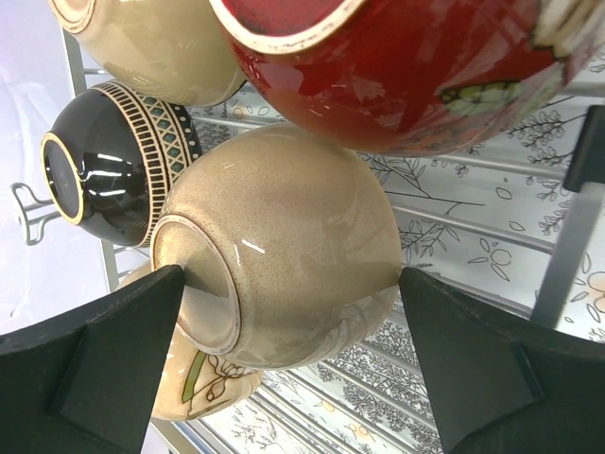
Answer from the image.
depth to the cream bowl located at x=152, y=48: 0.146 m
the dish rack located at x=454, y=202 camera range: 0.173 m
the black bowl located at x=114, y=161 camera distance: 0.195 m
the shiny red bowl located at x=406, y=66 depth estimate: 0.075 m
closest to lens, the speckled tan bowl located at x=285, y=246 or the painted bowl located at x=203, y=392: the speckled tan bowl
